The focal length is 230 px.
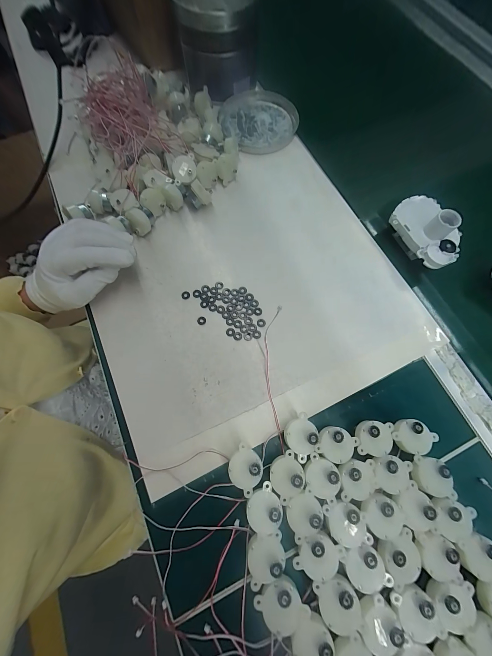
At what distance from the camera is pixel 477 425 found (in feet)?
0.85

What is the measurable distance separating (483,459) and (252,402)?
0.25 m

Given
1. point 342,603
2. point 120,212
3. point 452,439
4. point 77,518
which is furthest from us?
point 120,212

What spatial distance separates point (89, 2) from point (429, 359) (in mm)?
806

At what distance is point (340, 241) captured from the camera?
0.33m

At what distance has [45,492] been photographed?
19.0cm

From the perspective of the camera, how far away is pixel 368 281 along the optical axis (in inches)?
12.12

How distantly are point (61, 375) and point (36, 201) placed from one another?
647mm

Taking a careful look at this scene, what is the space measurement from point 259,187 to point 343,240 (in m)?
0.15

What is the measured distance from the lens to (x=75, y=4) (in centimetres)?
42.7

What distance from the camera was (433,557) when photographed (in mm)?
202

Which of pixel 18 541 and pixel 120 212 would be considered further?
pixel 120 212

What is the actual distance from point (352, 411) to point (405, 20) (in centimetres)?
45.7

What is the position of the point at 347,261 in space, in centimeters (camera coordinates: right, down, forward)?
(13.9, -9.2, 32.2)

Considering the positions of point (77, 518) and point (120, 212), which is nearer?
point (77, 518)

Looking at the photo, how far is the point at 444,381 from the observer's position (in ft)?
0.90

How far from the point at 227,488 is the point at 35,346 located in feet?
0.77

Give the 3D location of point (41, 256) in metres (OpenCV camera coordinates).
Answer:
(-0.214, -0.075, 0.245)

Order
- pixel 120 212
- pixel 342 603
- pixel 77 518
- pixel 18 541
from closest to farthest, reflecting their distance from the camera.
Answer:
pixel 18 541 < pixel 342 603 < pixel 77 518 < pixel 120 212

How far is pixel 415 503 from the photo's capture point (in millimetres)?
215

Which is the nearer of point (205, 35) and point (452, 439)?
point (452, 439)

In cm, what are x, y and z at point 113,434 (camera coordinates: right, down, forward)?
(-16.7, 13.5, 29.8)

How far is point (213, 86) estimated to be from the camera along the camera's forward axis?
0.41 metres
